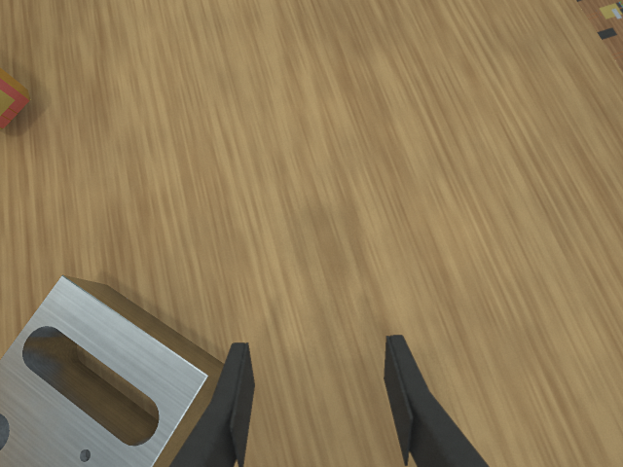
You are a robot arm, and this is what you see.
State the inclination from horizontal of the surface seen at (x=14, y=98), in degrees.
about 68 degrees
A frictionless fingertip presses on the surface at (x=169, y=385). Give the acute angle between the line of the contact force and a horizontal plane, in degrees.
about 90 degrees
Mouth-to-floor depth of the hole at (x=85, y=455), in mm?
about 4 millimeters
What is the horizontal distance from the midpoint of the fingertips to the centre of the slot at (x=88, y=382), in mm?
about 112 millimeters
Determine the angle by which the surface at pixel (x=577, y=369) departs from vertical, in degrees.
about 90 degrees
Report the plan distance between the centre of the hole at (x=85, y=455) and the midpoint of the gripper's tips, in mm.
about 116 millimeters
